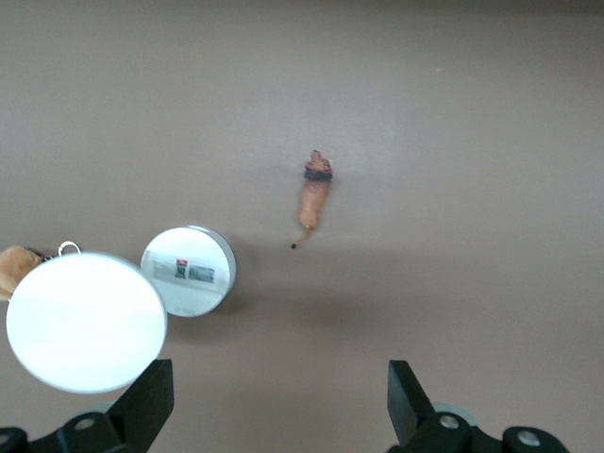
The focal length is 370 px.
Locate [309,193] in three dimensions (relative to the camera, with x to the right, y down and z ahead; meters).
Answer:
(0.005, -0.047, 0.465)

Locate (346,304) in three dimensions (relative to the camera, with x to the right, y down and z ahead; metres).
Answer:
(0.058, 0.102, 0.508)

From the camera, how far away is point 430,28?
1.511 feet

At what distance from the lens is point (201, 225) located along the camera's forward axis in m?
0.50

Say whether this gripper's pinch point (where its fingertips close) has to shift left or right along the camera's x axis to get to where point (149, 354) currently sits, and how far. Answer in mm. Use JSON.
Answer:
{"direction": "left", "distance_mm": 118}

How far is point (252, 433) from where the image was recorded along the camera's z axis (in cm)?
53.6

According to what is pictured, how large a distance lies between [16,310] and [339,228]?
13.82 inches

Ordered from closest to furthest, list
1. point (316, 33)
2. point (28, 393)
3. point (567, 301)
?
1. point (316, 33)
2. point (567, 301)
3. point (28, 393)

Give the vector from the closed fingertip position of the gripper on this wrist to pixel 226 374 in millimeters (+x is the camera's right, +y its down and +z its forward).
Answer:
(-104, 145, 362)

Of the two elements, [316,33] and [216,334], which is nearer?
[316,33]

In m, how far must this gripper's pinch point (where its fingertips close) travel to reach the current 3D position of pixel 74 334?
0.22

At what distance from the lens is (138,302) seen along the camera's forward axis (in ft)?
0.96

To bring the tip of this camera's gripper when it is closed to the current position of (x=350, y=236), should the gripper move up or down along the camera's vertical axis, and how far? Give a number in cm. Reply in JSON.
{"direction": "up", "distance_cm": 5.4}

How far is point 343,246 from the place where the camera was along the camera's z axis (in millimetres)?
499

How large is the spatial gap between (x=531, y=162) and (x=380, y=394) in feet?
1.24

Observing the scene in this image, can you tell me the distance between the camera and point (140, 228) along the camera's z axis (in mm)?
505

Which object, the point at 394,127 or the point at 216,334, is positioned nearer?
the point at 394,127

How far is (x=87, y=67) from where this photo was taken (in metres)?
0.48

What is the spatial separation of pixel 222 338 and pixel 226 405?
0.10m

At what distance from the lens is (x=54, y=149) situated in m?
0.50

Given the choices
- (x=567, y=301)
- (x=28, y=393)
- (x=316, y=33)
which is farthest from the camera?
(x=28, y=393)

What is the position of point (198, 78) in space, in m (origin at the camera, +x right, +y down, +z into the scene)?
(-0.140, -0.199, 0.478)

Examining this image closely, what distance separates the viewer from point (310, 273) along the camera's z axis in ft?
1.66

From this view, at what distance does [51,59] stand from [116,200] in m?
0.20

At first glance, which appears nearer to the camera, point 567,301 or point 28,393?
point 567,301

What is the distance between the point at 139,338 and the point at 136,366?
0.082 ft

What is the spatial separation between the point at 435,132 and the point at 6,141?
580 millimetres
